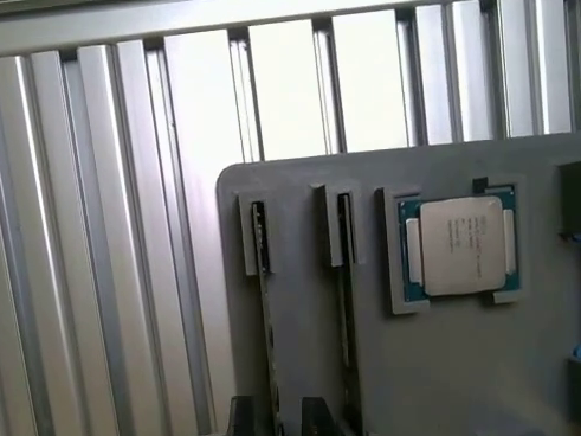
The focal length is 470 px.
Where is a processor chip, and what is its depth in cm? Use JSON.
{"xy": [463, 245], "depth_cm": 20.6}
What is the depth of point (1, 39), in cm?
22.1
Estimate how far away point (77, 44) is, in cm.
22.1
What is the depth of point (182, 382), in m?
0.23
